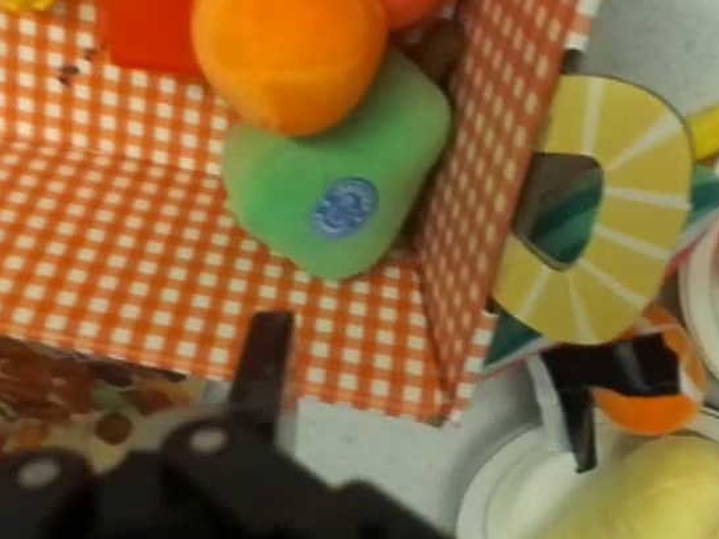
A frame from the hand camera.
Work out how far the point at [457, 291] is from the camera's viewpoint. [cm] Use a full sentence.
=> From where the picture was taken, the point at [457, 291] is about 31cm away.
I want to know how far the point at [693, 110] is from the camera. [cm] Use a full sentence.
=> Relative to the camera, the point at [693, 110] sits at a depth of 36cm.
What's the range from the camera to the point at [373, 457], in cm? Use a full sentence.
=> The point at [373, 457] sits 46cm from the camera.
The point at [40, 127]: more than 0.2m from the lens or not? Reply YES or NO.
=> YES
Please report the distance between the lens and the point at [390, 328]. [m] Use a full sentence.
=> The estimated depth of the point at [390, 328] from the camera is 0.34m.
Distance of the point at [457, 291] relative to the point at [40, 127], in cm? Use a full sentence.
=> The distance of the point at [40, 127] from the point at [457, 291] is about 18cm.
